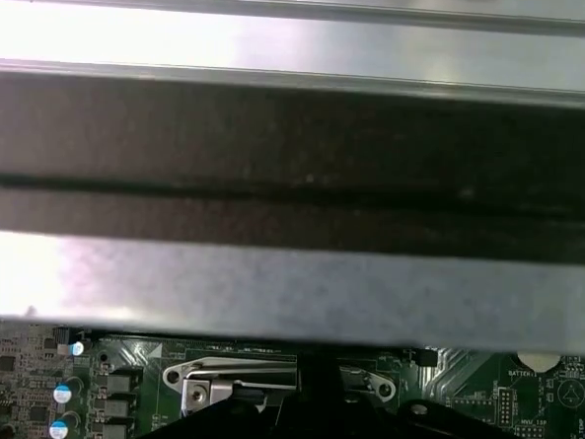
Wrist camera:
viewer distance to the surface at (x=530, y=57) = 20.9 cm.
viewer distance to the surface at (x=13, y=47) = 20.7 cm.
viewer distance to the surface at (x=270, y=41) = 20.8 cm.
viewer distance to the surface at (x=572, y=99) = 20.9 cm.
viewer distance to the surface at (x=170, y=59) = 20.8 cm.
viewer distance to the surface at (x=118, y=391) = 17.1 cm.
